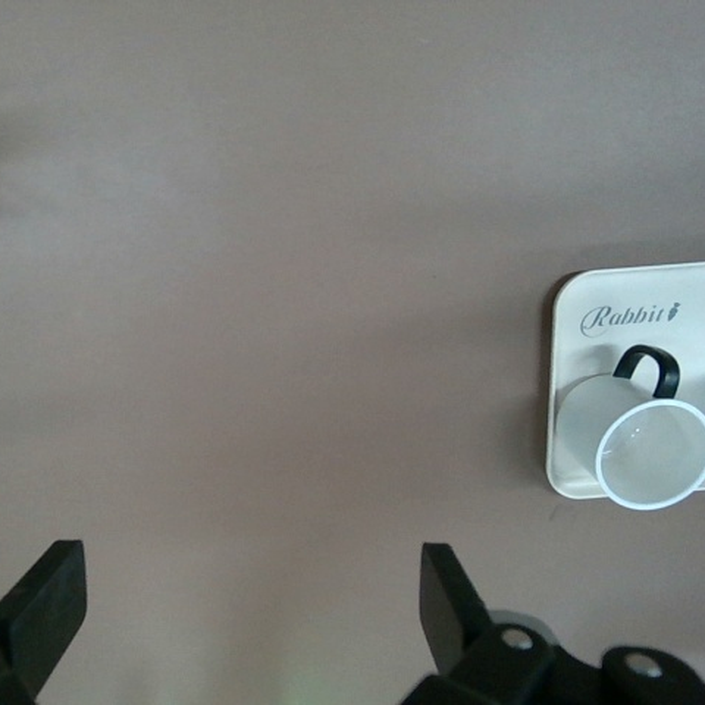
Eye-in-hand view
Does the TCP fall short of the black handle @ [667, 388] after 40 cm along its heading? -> no
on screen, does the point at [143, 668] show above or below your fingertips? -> below
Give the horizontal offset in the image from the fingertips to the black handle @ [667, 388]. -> right by 31.0 cm
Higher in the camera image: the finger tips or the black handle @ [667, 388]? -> the black handle @ [667, 388]
